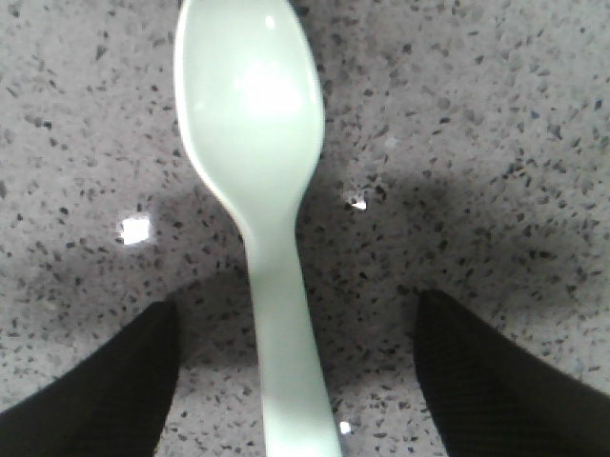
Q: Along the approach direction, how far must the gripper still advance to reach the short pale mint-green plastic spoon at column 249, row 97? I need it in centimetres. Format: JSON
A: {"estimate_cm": 1.1}
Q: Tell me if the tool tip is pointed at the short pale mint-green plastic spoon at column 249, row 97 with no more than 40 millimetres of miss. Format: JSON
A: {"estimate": false}
